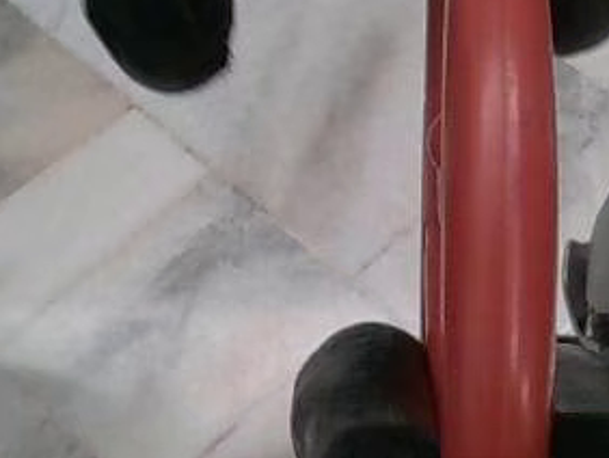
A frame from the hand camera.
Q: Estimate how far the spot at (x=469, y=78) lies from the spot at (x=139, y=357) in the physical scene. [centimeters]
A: 82.9 cm
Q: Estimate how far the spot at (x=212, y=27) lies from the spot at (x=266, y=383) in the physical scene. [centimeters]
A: 74.7 cm
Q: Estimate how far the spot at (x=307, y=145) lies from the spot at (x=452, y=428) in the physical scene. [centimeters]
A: 86.1 cm
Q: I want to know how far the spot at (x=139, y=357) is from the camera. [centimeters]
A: 86.7 cm
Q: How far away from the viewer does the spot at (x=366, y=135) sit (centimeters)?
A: 91.4 cm
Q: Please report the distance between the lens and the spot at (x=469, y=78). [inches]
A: 2.7 in
